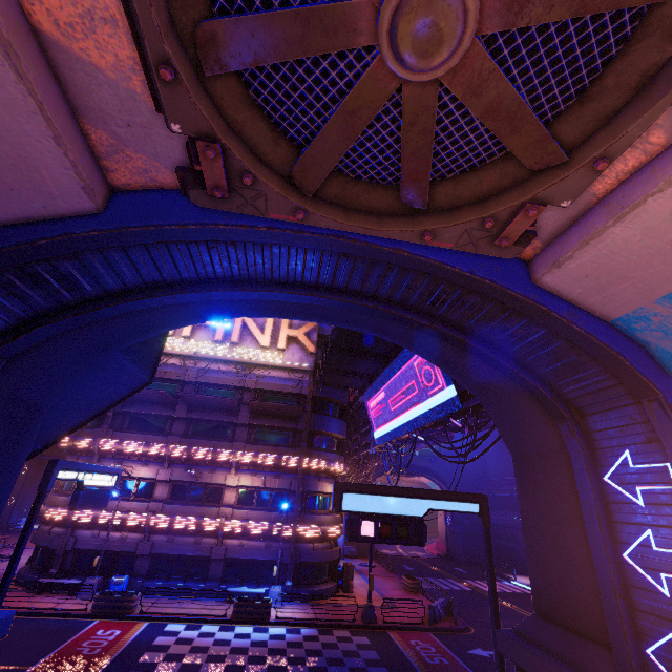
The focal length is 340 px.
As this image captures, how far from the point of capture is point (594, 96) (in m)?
3.98

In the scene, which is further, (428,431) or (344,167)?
(428,431)

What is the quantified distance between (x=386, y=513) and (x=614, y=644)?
576cm

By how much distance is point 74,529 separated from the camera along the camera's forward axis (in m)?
23.1

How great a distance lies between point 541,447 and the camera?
911 centimetres

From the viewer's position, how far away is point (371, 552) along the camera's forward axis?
73.1 feet

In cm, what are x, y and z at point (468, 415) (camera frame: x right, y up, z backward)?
(584, -348, -1477)

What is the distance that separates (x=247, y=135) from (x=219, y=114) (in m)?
0.43

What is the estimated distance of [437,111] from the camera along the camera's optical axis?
426 cm

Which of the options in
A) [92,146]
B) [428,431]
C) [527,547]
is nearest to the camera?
[92,146]

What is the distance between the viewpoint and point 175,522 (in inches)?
926

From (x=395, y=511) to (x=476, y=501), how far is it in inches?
113

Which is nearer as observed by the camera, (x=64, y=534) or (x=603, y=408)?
(x=603, y=408)

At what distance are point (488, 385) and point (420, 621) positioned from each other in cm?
2034

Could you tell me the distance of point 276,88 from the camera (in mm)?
4219

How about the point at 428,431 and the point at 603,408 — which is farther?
the point at 428,431

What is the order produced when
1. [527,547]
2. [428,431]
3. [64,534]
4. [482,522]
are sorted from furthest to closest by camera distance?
[64,534]
[428,431]
[482,522]
[527,547]

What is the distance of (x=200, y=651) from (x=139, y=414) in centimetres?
1717

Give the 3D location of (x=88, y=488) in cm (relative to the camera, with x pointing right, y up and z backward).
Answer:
(-1005, -621, -1366)

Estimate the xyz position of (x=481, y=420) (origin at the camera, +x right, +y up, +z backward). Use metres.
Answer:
(7.24, -4.21, -16.73)

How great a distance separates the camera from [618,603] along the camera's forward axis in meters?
6.38

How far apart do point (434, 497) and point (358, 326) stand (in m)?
6.26

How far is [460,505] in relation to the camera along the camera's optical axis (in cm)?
1130
